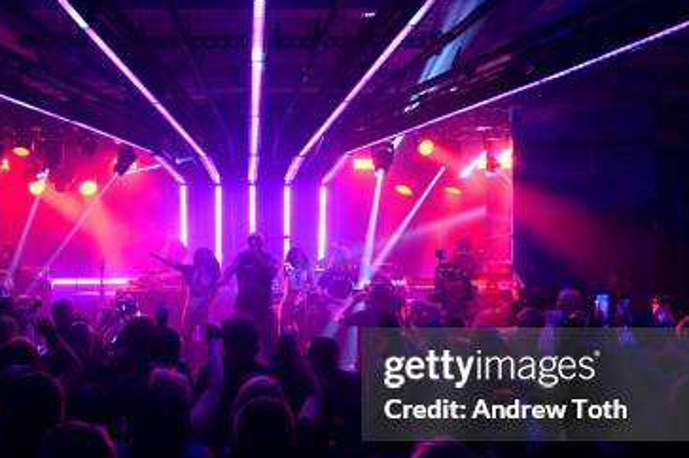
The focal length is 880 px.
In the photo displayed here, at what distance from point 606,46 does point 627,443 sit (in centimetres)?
257

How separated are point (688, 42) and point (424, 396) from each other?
23.9 feet

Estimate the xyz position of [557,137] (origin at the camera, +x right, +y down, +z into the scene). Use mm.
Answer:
(2848, -1230, 12284)

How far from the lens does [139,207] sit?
68.6 ft

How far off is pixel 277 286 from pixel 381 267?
7810mm

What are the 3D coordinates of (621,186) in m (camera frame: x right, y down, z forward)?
(3.71, -0.56, 12.33)

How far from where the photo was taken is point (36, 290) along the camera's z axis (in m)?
14.7

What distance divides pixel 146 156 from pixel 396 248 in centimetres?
647

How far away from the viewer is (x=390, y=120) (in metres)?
10.5

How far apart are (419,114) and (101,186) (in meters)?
13.0

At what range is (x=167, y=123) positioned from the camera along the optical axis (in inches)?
444

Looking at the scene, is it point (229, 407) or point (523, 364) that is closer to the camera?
point (229, 407)

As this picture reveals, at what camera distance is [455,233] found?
71.2ft

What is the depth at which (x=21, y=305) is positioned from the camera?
8427 millimetres

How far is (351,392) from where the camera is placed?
14.1ft

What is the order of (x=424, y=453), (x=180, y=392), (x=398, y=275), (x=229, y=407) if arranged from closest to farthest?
1. (x=424, y=453)
2. (x=180, y=392)
3. (x=229, y=407)
4. (x=398, y=275)

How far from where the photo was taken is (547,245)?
41.1 ft

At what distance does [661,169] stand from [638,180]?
1257 mm

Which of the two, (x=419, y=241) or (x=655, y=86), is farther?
(x=419, y=241)

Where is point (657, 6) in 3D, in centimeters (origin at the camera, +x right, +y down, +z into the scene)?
(168, -120, 501)

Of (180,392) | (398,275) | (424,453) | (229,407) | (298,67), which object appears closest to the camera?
(424,453)

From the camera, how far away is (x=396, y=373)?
16.0 ft

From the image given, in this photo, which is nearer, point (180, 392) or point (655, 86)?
point (180, 392)
